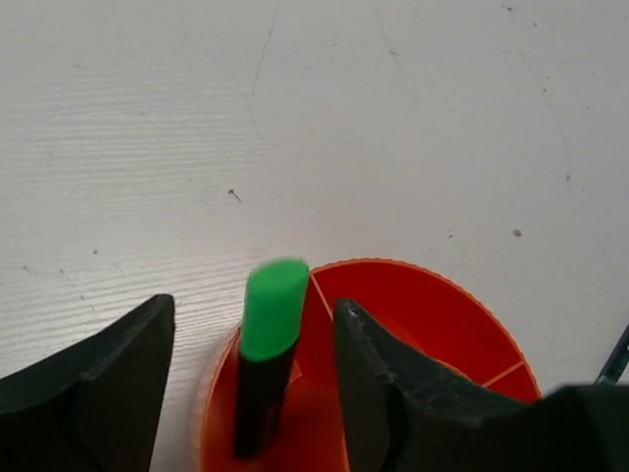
Prompt: Which object lies further away from the lens, the green marker at (269, 345) or the point at (501, 56)?
Response: The point at (501, 56).

Prompt: How far from the camera would you say the organiser at (437, 322) is (centimeters)?
Response: 23.8 cm.

Prompt: For the log: distance between the green marker at (269, 345) and the organiser at (437, 322) (centimeters)?
Response: 10.3 cm.

Prompt: What's the depth of the point at (55, 462) in this frame (centimeters)?
Response: 6.8 cm.

Prompt: How far does the point at (87, 461) lie from the point of view of this shot (centimeters)?
Response: 8.0 cm.

Prompt: How far is the point at (92, 204) from me, looking through this camera (centimeters)?
Response: 27.8 cm.

Prompt: Distance of the point at (199, 312) from the lens (centimeters)?
Response: 27.8 cm.

